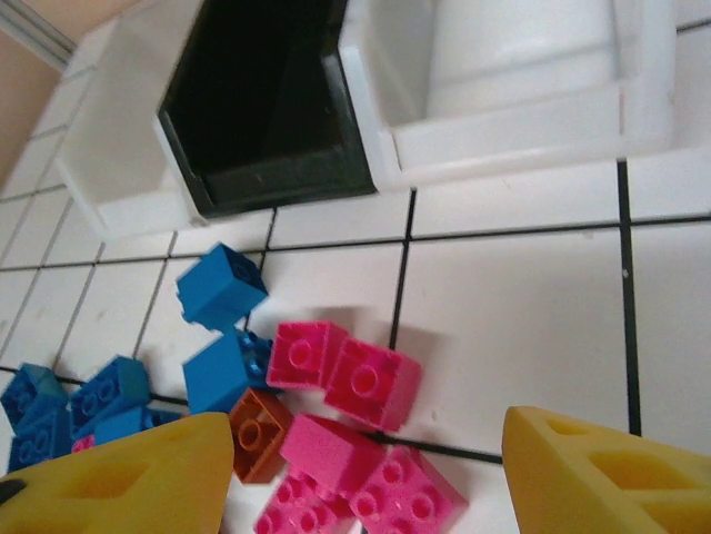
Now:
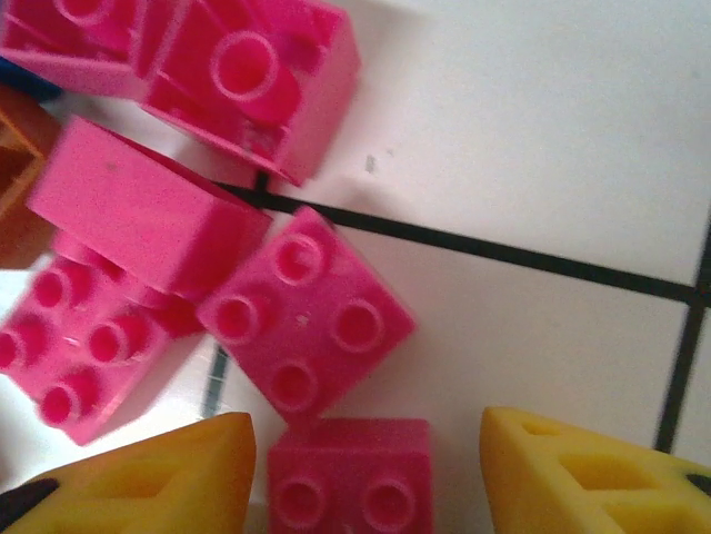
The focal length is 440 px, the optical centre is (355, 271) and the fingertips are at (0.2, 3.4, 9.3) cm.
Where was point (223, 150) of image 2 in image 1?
[358, 421]
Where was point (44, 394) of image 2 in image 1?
out of view
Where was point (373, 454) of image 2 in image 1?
out of view
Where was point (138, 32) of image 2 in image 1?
[321, 370]
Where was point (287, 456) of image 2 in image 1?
out of view
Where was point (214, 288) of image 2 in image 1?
[356, 491]
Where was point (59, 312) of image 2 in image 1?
[287, 506]
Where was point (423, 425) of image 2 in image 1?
out of view
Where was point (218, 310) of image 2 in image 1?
[358, 503]
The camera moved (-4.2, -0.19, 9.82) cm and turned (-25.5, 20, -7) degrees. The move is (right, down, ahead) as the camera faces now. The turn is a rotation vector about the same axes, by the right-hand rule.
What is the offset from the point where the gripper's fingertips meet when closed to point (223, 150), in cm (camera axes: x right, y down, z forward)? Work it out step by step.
In image 1: (358, 421)
Lens distortion: small
Without the rotation = (358, 421) rotated by (25.5, -20, 7) degrees = (193, 210)
Shift in y = 210 - 150 = 60 px
Pixels from centre = 210 - 271 = -61 px
Depth = (focal length * move down - pixels from centre * move ahead) / shift = (440 * (-0.19) - (-61) * 9.82) / 60 = (-83.6 - (-599.02)) / 60 = 515.42 / 60 = 8.6 cm
Right of the camera = (x - centre x) * depth / focal length = (223 - 355) * 8.6 / 440 = -2.6 cm
Down from the camera = (y - centre y) * depth / focal length = (150 - 271) * 8.6 / 440 = -2.4 cm
Offset = (right, down, depth) - fingertips = (-2.6, -2.4, 8.6) - (0.2, 3.4, 9.3) = (-2.8, -5.8, -0.7) cm
Between the fingers? no
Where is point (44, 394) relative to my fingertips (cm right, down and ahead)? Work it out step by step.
In image 1: out of view, so can't triangulate
Estimated depth ≈ 8.8 cm
Right of the camera = (x - centre x) * depth / focal length = (44 - 355) * 8.8 / 440 = -6.2 cm
Down from the camera = (y - centre y) * depth / focal length = (394 - 271) * 8.8 / 440 = 2.5 cm
Offset = (right, down, depth) - fingertips = (-6.2, 2.5, 8.8) - (0.2, 3.4, 9.3) = (-6.4, -0.9, -0.5) cm
Between the fingers? no
